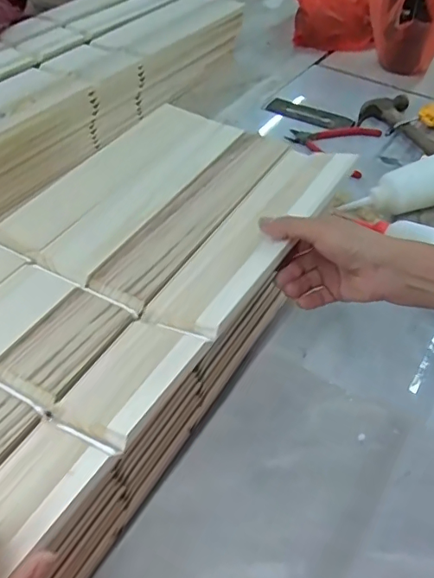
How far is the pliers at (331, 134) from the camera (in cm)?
77.7
